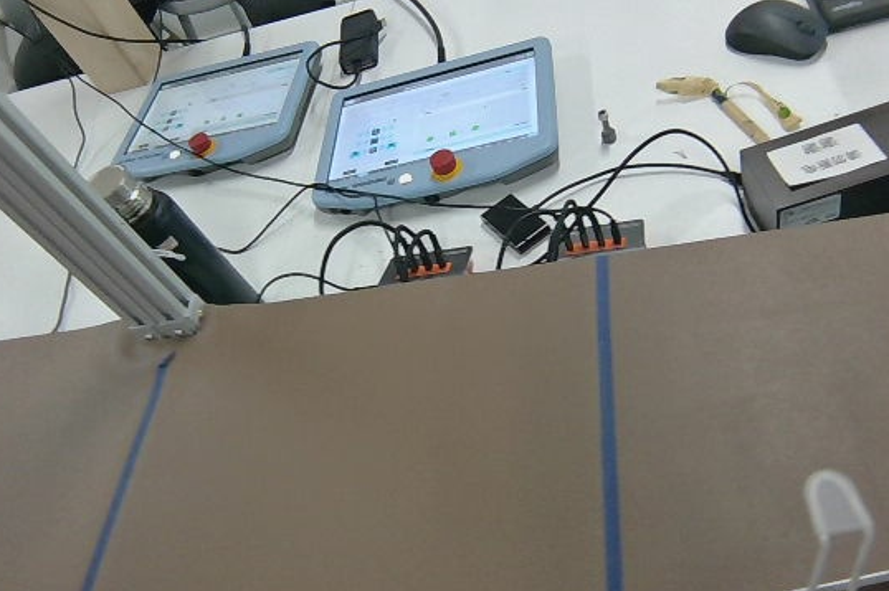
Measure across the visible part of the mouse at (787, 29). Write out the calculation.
Actual span ≈ 9.9 cm
Endpoints: (730, 21), (825, 35)
Span in the image = √((825 − 730)² + (35 − 21)²) = 96 px
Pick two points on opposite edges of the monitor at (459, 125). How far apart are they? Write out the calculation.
Actual span ≈ 29.3 cm
Endpoints: (319, 160), (553, 102)
Span in the image = √((553 − 319)² + (160 − 102)²) = 241 px
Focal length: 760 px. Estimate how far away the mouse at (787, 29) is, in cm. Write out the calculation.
Depth = focal length × actual span / span in the image = 760 × 9.9 / 96 = 78.4 cm
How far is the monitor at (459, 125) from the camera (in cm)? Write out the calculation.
Depth = focal length × actual span / span in the image = 760 × 29.3 / 241 = 92.4 cm
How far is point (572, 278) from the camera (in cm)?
60.6
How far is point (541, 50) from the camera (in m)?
0.92
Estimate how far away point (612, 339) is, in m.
0.56
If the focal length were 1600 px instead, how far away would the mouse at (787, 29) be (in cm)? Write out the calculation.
Depth = focal length × actual span / span in the image = 1600 × 9.9 / 96 = 165.0 cm
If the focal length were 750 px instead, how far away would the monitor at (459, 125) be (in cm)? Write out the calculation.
Depth = focal length × actual span / span in the image = 750 × 29.3 / 241 = 91.2 cm
